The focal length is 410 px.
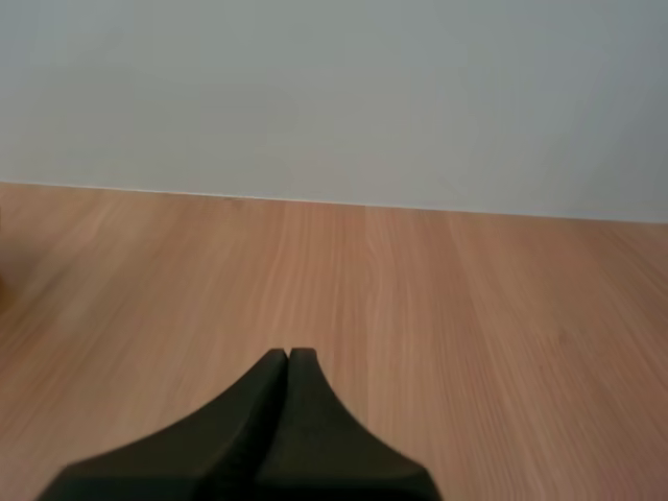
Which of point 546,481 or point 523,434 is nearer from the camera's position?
point 546,481

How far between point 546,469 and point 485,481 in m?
0.04

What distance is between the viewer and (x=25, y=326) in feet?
0.90

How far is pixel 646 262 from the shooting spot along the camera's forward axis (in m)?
0.37

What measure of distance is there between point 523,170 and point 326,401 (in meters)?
0.38

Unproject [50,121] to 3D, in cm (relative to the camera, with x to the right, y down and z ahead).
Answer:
(-27.1, -12.6, 38.0)

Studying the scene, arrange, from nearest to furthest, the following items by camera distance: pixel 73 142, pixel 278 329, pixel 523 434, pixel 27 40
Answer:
pixel 523 434, pixel 278 329, pixel 27 40, pixel 73 142

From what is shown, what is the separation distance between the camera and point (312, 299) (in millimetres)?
309

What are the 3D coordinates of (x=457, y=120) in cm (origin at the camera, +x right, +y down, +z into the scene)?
(11.1, -12.3, 36.8)

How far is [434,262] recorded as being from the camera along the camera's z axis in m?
0.35

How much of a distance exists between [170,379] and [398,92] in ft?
0.95

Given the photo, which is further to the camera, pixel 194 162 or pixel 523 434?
pixel 194 162

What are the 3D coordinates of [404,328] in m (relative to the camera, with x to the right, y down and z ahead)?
(0.049, 0.053, 0.290)

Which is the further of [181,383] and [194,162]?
[194,162]

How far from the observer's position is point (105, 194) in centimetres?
41.4

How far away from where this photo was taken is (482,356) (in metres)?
0.27

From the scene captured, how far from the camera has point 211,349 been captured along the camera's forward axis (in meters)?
0.27

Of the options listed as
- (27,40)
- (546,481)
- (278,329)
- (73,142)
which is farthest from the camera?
(73,142)

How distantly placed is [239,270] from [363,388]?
0.14 m

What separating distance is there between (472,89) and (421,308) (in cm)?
19.9

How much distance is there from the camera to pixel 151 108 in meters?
0.37

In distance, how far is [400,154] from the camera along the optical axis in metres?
0.39

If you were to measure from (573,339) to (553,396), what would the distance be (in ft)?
0.19
